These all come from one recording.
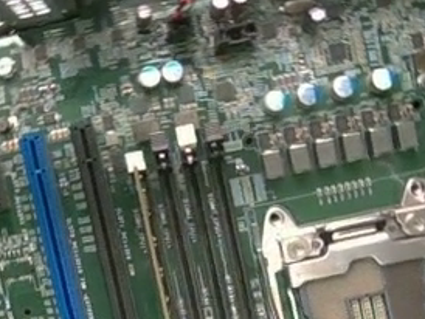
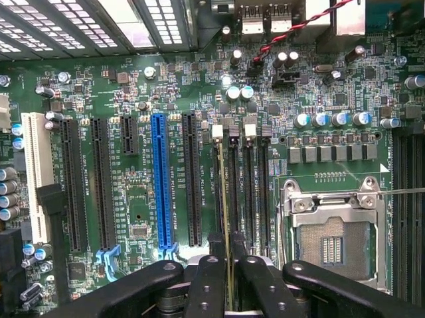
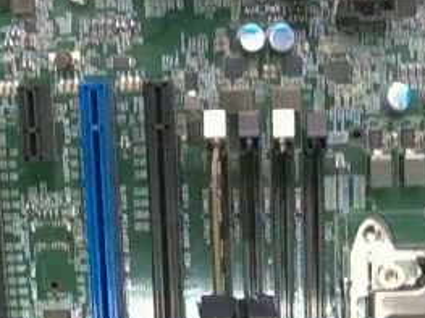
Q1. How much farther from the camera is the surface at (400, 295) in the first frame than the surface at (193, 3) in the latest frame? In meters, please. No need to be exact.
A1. 0.05 m

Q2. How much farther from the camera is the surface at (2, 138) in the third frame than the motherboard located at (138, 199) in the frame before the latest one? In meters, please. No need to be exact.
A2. 0.03 m

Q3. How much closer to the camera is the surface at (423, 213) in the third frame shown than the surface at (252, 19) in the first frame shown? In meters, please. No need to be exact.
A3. 0.04 m

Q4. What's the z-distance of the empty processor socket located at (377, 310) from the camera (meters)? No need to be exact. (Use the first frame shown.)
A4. 0.25 m

